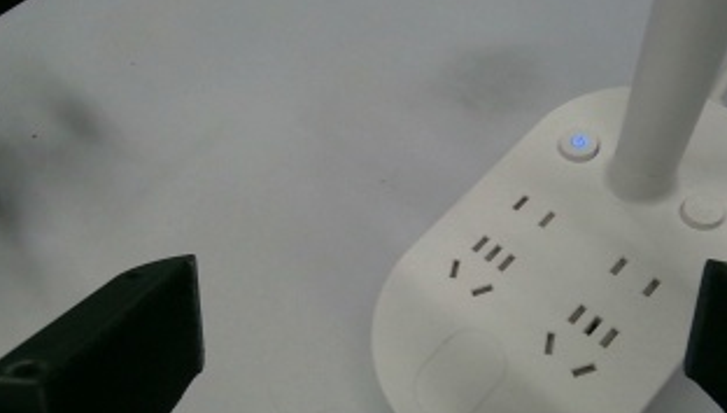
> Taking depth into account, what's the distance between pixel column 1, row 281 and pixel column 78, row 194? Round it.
0.06 m.
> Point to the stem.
column 693, row 59
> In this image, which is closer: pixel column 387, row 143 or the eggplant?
I can't find the eggplant in this picture.
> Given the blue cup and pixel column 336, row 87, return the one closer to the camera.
I don't see a blue cup.
